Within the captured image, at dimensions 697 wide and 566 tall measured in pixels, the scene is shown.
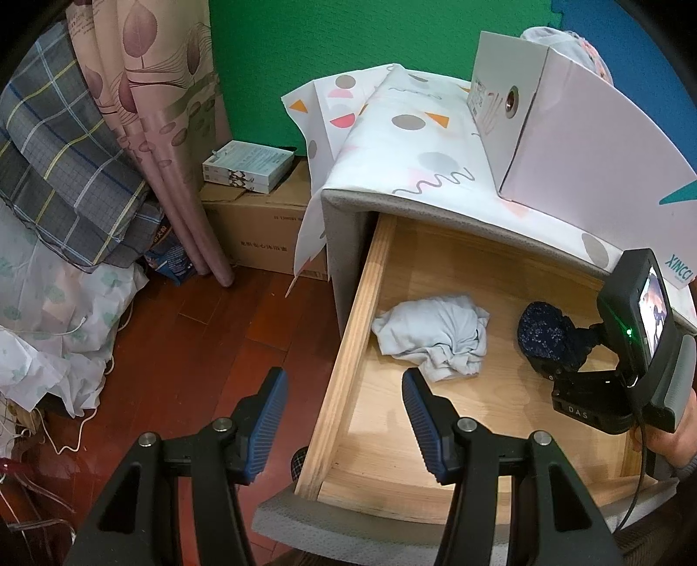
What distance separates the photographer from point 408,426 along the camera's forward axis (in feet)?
0.687

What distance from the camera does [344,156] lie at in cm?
17.4

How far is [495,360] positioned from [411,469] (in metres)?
0.134

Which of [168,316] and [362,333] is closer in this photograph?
[362,333]

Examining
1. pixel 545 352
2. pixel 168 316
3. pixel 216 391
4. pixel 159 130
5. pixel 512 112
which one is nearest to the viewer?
pixel 512 112

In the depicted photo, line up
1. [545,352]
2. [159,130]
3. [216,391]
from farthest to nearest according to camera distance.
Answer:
1. [216,391]
2. [159,130]
3. [545,352]

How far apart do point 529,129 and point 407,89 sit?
0.701 feet

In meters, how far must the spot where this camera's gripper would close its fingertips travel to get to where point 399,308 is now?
0.109

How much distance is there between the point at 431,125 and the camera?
0.198 m

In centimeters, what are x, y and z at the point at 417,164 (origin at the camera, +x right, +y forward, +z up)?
(5.1, 16.5, 9.4)

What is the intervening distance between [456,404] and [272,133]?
0.616 metres

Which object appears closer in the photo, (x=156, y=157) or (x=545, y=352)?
(x=545, y=352)

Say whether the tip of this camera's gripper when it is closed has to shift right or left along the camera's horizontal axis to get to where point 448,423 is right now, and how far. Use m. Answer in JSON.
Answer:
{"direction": "right", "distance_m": 0.035}

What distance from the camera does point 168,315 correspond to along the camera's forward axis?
2.051ft

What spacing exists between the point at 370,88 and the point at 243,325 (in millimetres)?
556

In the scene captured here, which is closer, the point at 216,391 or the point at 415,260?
the point at 415,260

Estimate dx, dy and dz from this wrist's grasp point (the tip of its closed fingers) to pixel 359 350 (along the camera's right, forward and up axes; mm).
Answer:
(10, 44, 1)

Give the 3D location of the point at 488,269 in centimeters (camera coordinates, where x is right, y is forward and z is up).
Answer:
(17.0, 28.4, 3.6)

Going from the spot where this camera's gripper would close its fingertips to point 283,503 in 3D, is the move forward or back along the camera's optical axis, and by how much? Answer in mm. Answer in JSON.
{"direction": "back", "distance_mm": 25}

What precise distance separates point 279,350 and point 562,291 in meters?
0.543

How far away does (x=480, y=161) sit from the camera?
6.75 inches

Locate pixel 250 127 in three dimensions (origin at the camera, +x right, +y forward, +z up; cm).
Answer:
(-21.7, 50.1, 39.7)

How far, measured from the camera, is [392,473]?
7.48 inches

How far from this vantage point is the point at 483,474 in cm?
5.3

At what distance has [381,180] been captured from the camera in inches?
6.15

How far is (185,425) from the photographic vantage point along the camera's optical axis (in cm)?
49.3

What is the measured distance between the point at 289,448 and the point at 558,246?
1.795 feet
